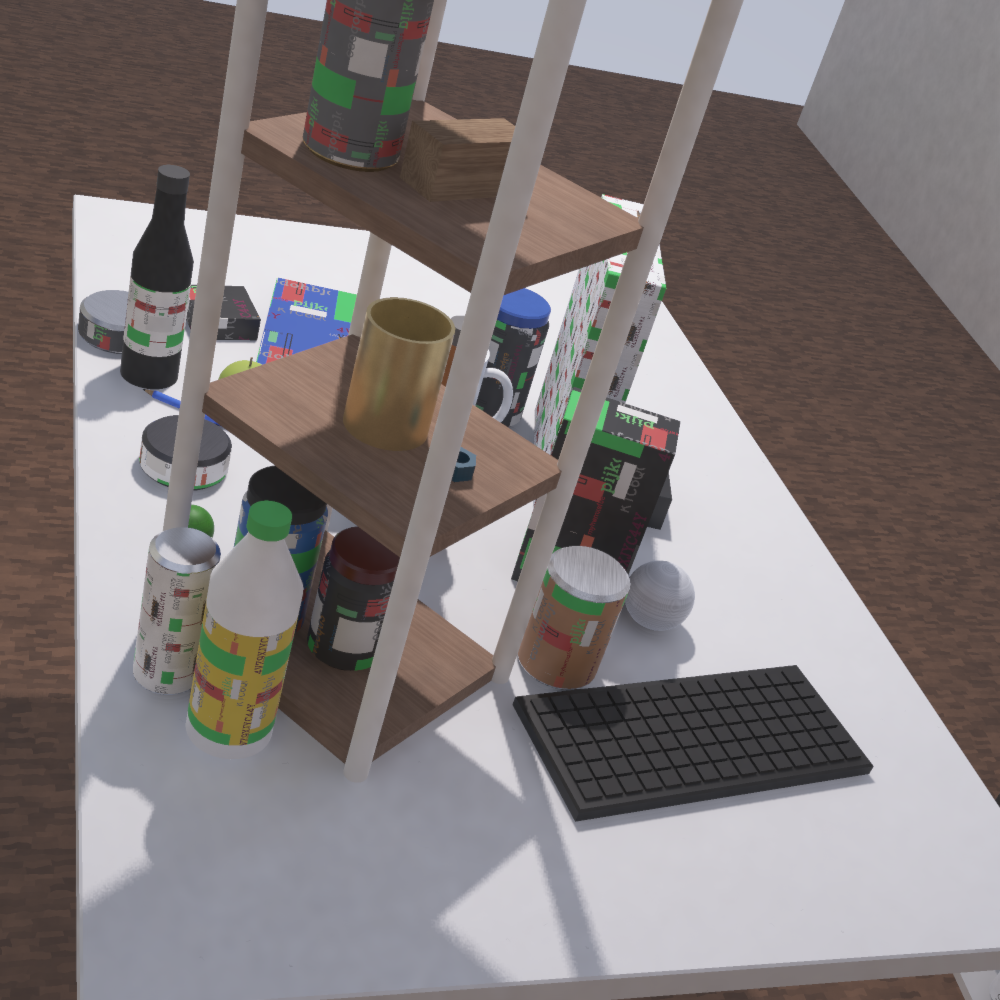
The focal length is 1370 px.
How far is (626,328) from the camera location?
39.19 inches

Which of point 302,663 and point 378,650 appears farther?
point 302,663

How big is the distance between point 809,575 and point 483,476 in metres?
0.55

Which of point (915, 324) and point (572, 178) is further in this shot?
point (572, 178)

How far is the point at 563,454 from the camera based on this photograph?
1.06 metres

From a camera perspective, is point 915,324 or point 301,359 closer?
point 301,359

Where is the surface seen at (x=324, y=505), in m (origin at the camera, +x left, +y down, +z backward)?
(0.139, 0.004, -1.080)

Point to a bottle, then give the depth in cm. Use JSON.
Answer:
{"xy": [159, 288], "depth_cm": 135.9}

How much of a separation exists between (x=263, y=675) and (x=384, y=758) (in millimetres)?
140

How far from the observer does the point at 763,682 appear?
1.26 metres

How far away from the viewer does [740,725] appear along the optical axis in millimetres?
1202

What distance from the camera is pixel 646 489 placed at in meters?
1.24

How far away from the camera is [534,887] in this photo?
1.02 m

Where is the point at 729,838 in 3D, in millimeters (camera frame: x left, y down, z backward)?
(-186, 275, -1111)

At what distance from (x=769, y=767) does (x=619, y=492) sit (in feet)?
0.90

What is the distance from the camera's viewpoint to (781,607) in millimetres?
1393

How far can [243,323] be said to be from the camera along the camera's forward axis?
153.8cm

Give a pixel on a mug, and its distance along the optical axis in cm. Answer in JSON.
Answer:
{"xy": [398, 373], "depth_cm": 99.2}

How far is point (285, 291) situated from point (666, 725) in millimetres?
758
